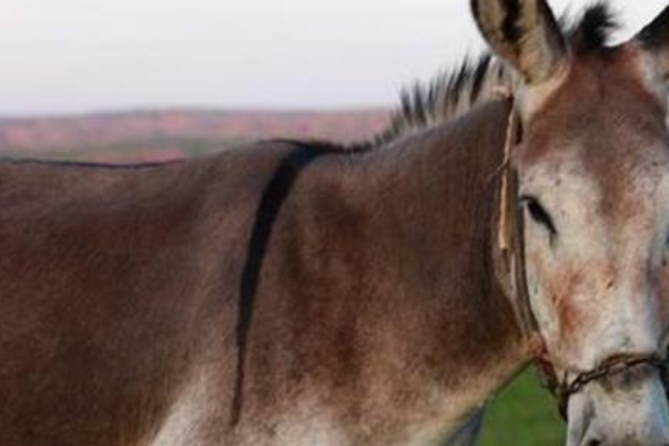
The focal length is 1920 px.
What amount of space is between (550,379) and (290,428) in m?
0.76

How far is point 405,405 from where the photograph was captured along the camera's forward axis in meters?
5.07

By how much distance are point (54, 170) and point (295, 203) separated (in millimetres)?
1148

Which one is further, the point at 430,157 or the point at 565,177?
the point at 430,157

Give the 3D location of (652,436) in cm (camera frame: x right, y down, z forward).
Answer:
(71, 47, 424)

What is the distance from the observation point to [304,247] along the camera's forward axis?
523cm

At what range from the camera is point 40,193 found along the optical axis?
19.8 ft

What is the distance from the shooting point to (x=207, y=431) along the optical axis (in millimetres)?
5062

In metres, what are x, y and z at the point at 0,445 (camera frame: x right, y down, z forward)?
(-0.97, 0.65, 5.56)

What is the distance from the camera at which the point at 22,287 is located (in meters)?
5.66

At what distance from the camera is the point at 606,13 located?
4.92m

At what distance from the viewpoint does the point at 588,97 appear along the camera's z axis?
15.2 ft

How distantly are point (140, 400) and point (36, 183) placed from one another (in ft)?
3.69

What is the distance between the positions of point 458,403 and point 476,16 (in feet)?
3.50

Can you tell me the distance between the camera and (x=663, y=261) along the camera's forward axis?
173 inches

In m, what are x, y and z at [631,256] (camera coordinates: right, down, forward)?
(0.67, 0.08, 4.32)

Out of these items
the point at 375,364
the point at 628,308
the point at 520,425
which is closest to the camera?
the point at 628,308

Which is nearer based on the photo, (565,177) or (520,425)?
(565,177)

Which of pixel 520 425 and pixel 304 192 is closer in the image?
pixel 304 192

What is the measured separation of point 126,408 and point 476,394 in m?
0.97

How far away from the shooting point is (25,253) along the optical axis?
575 cm

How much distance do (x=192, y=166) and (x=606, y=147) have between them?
5.22ft

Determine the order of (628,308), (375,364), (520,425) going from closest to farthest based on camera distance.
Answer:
(628,308) → (375,364) → (520,425)
